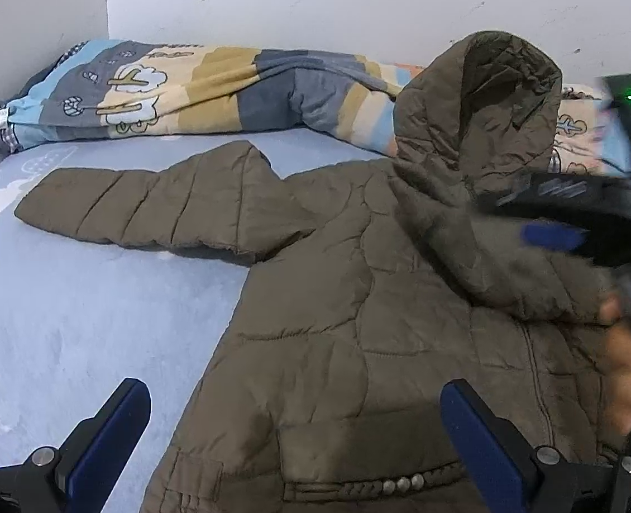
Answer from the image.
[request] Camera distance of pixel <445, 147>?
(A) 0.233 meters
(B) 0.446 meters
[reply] (B) 0.446 meters
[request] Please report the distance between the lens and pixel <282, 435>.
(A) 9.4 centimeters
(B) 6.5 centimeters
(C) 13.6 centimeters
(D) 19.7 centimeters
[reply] (D) 19.7 centimeters
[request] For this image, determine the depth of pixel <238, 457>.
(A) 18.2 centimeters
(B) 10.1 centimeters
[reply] (A) 18.2 centimeters
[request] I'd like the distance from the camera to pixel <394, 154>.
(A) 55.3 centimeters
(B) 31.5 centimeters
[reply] (A) 55.3 centimeters
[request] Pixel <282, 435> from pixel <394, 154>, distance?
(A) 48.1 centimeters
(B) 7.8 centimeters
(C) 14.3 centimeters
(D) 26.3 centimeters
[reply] (A) 48.1 centimeters
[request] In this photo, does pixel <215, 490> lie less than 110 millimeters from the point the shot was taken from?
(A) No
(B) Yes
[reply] (A) No
